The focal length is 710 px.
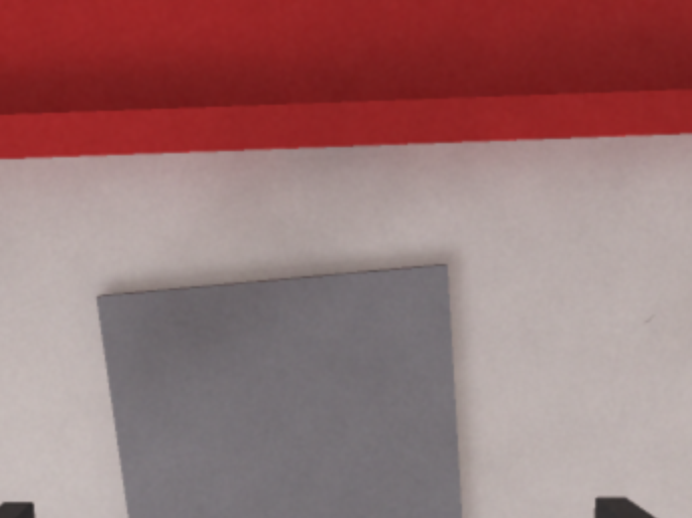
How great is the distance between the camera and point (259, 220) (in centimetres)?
13.6

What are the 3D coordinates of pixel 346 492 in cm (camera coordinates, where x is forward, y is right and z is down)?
(14.2, 0.0, 4.7)

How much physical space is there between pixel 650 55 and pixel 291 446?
100mm

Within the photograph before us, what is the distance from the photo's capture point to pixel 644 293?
142mm

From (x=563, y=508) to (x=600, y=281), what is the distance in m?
0.05

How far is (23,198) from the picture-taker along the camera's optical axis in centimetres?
13.3

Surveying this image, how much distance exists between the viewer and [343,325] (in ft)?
0.45

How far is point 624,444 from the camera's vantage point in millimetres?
146

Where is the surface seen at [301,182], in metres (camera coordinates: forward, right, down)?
(0.135, -0.009, -0.015)

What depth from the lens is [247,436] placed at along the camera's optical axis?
139 millimetres

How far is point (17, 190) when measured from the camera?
0.434 ft

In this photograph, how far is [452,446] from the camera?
0.465 feet

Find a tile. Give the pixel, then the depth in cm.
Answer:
(287, 438), 14.0 cm
